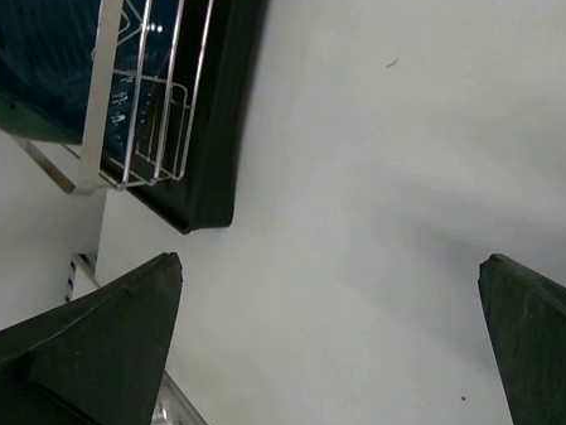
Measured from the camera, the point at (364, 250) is 339 mm away.
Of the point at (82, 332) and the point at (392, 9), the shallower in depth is the point at (82, 332).
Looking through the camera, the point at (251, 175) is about 445 mm away.
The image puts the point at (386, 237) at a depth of 324 mm.
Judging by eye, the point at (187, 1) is 415 mm from the camera.
